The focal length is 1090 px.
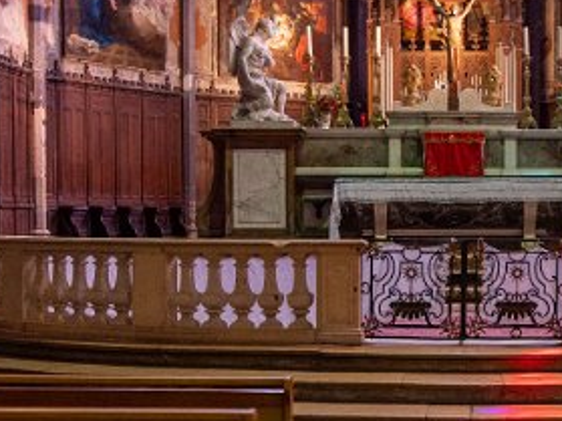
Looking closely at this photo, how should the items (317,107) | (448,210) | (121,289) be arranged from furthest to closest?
(317,107) > (448,210) > (121,289)

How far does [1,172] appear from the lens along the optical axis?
2108cm

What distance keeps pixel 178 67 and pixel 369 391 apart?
18.0m

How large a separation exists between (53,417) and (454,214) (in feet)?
40.3

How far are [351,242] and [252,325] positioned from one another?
3.80 feet

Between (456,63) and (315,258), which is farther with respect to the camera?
(456,63)

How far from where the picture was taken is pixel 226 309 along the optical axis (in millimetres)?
9109

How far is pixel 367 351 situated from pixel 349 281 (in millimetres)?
579

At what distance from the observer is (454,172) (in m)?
16.8

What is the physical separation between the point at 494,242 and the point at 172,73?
11111 millimetres

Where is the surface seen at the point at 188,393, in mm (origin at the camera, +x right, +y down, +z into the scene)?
(-399, 815, 4994)

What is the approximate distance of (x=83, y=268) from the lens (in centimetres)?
966

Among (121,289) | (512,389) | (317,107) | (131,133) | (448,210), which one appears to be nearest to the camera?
(512,389)

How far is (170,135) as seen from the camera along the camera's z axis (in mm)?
25022

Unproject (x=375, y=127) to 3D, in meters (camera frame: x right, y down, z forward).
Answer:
(1.65, -1.44, 18.86)

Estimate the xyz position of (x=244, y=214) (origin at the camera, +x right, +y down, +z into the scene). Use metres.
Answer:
(-0.52, 0.06, 16.88)

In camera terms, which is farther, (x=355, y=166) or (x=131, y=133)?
(x=131, y=133)

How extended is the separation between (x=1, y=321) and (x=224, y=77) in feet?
53.3

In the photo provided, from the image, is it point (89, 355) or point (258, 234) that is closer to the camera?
point (89, 355)

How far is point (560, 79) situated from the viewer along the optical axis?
83.9 ft

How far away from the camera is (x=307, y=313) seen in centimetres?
886

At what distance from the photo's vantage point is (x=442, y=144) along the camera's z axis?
55.6 ft

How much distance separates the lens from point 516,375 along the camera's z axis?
8.20m
